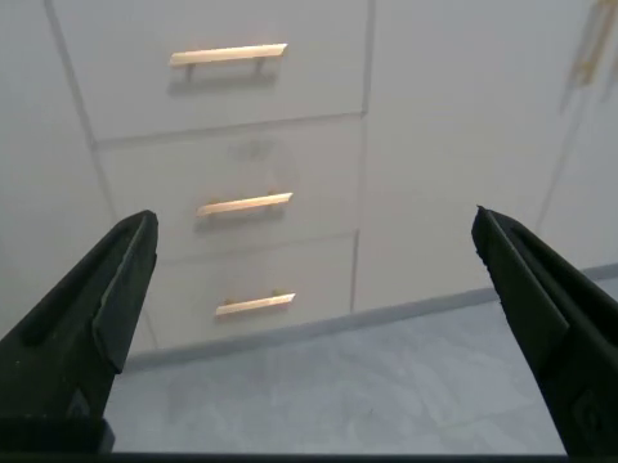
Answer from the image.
| pixel column 372, row 369 depth | 92.4 cm. |
| measured depth of pixel column 251, row 99 | 64.4 cm. |
| more distant of pixel column 482, row 314 / pixel column 577, row 41 | Pixel column 482, row 314. |
| true distance pixel column 372, row 369 to pixel column 500, row 179 | 48.8 cm. |
